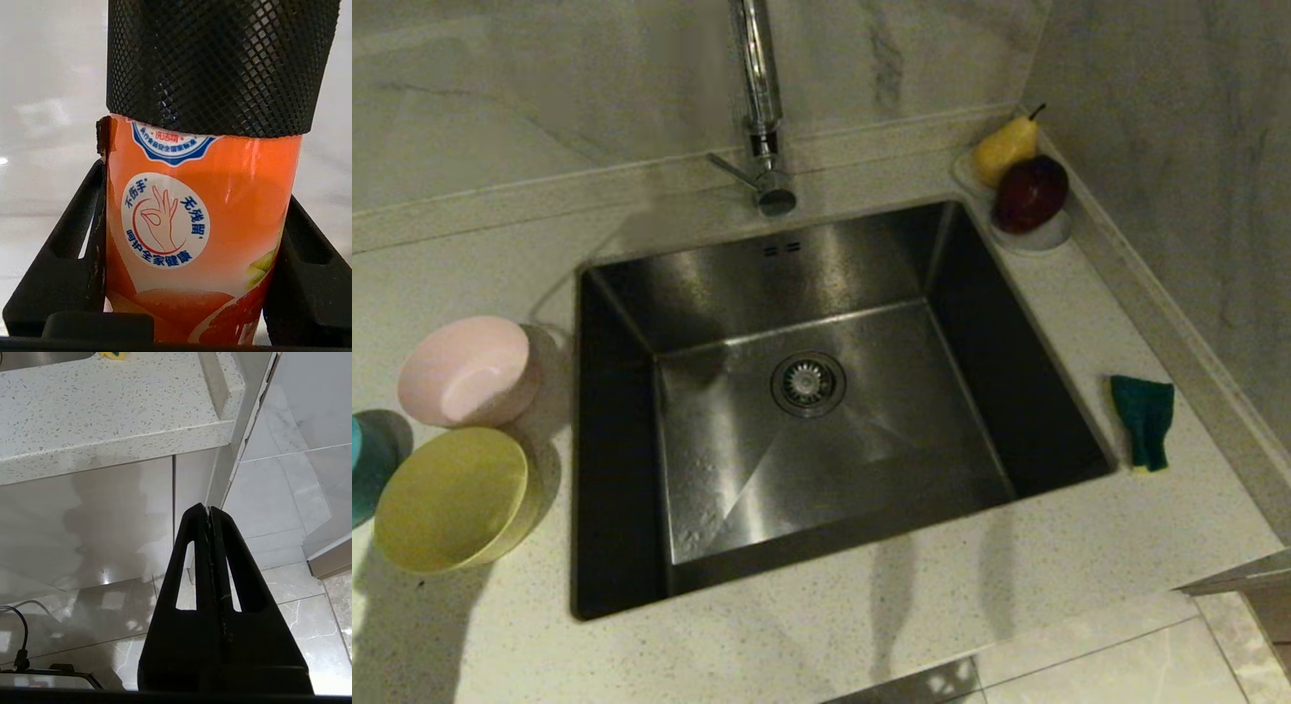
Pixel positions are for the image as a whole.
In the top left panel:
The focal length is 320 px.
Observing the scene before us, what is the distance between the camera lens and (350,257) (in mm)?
674

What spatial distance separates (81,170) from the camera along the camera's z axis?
41.3cm

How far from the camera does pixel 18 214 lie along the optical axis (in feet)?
1.34

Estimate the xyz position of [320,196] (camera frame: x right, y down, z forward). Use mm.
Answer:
(247, 35, 567)

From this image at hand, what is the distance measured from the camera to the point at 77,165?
16.10 inches

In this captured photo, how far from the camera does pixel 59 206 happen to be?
424mm

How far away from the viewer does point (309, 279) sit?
83mm

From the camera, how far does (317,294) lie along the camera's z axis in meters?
0.08

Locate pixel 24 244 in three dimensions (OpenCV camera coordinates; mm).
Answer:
(-218, 99, 436)

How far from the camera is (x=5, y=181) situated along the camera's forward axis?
0.39 meters

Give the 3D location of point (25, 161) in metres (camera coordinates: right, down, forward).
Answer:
(-0.190, -0.018, 0.387)

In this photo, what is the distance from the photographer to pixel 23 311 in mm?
68
